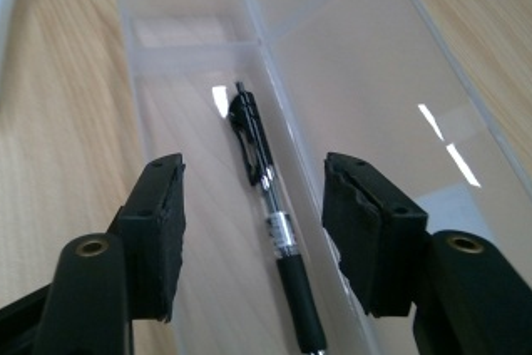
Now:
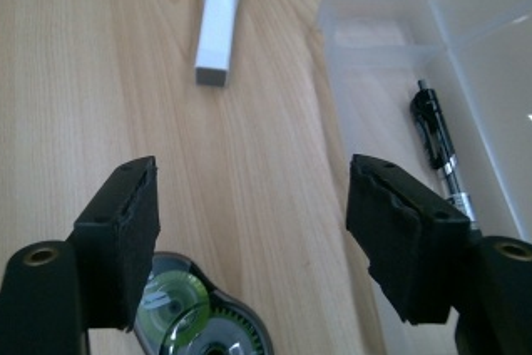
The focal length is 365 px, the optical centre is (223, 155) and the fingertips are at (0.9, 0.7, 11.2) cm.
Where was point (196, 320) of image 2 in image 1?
out of view
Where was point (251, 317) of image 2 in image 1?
out of view
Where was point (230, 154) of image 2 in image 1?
out of view
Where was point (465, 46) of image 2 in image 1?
[279, 40]
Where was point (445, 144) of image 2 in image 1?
[262, 155]
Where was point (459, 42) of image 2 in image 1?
[273, 36]
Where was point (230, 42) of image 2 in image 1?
out of view
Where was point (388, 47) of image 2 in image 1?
[202, 47]
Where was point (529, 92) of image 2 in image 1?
[349, 89]
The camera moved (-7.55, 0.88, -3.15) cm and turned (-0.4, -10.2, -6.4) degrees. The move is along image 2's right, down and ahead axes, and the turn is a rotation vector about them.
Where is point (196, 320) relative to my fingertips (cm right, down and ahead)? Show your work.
Match in image 1: out of view, so can't triangulate
Depth by eye ≈ 15.6 cm
Right of the camera = (x - centre x) * depth / focal length = (196 - 223) * 15.6 / 365 = -1.2 cm
Down from the camera = (y - centre y) * depth / focal length = (320 - 155) * 15.6 / 365 = 7.1 cm
From the fingertips = (right, down, depth) - fingertips = (-1.2, 7.1, 15.6) - (0.9, 0.7, 11.2) = (-2.1, 6.4, 4.4) cm
Would closing now pinch that exact spot? no
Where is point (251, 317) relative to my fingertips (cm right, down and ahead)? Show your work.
Match in image 1: out of view, so can't triangulate
Depth by eye ≈ 16.1 cm
Right of the camera = (x - centre x) * depth / focal length = (251 - 223) * 16.1 / 365 = 1.2 cm
Down from the camera = (y - centre y) * depth / focal length = (317 - 155) * 16.1 / 365 = 7.1 cm
From the fingertips = (right, down, depth) - fingertips = (1.2, 7.1, 16.1) - (0.9, 0.7, 11.2) = (0.3, 6.4, 4.9) cm
Would closing now pinch that exact spot? no
